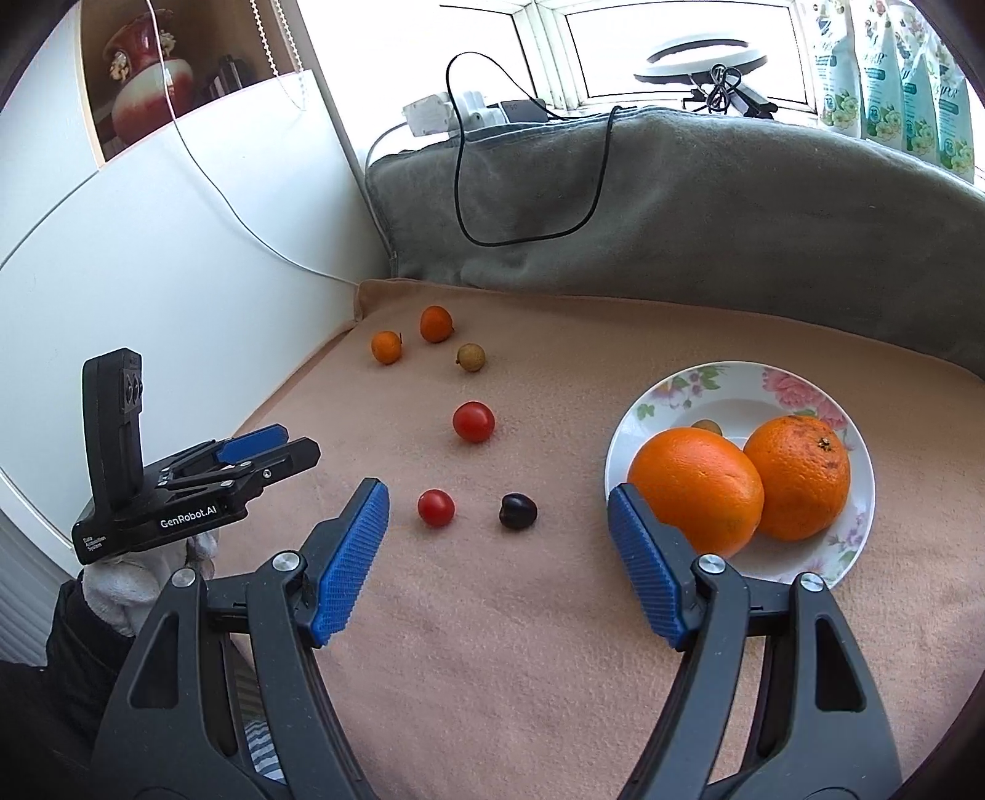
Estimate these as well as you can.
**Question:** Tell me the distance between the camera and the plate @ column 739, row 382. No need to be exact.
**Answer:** 23 centimeters

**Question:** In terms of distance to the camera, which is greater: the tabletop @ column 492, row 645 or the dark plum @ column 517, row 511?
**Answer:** the dark plum

